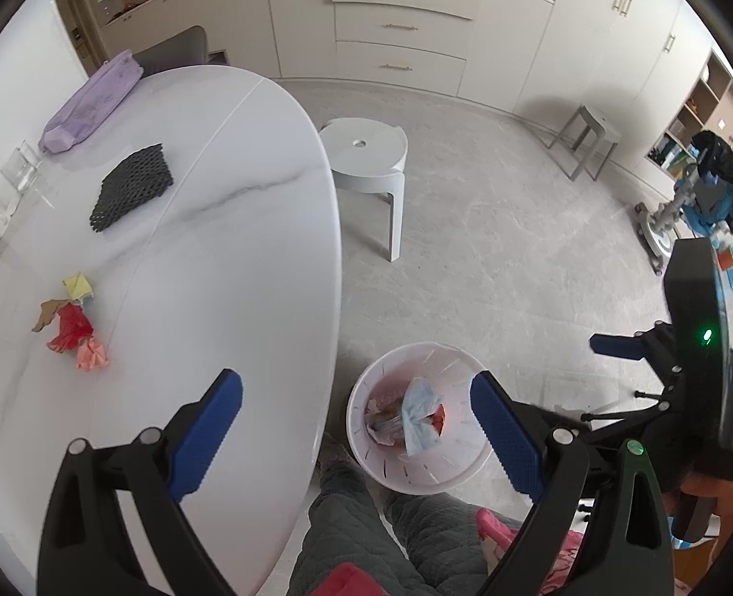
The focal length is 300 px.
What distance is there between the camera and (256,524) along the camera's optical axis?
17.6 centimetres

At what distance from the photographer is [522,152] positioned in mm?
1390

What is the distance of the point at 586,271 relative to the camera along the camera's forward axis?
1127 mm

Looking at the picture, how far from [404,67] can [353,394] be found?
1.80 m

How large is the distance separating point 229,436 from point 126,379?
126 millimetres

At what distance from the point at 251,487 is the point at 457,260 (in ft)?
3.48

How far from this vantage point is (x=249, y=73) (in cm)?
39.7

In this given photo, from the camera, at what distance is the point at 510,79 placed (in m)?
1.25

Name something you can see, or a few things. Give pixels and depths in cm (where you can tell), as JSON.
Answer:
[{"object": "soft blue face mask", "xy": [421, 419], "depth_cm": 53.4}, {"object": "black bumpy mat", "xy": [133, 186], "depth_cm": 26.7}, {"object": "white round stool", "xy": [366, 152], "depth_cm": 73.3}, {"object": "white table", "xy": [227, 253], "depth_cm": 25.9}, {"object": "shelves", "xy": [692, 124]}, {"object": "white bin", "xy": [457, 474], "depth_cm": 40.2}]

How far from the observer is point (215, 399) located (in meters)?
0.08

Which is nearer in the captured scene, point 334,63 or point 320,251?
point 320,251

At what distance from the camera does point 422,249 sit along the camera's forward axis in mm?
1116

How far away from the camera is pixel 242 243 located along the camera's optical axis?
26.3 cm

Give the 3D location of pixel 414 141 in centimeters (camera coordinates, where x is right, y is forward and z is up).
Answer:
(25.4, 135.1, 79.5)

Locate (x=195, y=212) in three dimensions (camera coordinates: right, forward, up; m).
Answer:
(-0.186, 0.276, 0.094)

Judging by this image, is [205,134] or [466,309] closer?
[205,134]

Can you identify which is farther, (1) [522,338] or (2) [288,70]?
(2) [288,70]

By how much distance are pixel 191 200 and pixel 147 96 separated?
1.455ft
